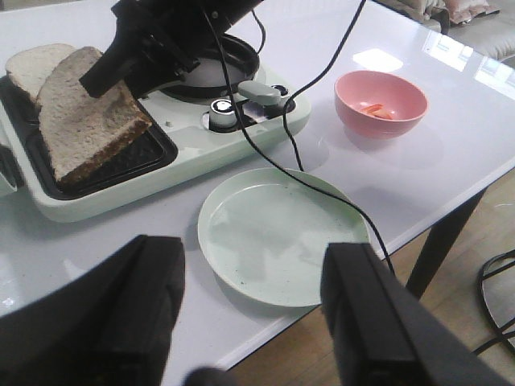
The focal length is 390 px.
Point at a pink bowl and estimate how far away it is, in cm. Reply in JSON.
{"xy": [364, 88], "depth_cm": 63.0}
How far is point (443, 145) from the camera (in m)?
0.599
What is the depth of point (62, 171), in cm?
38.1
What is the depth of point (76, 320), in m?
0.071
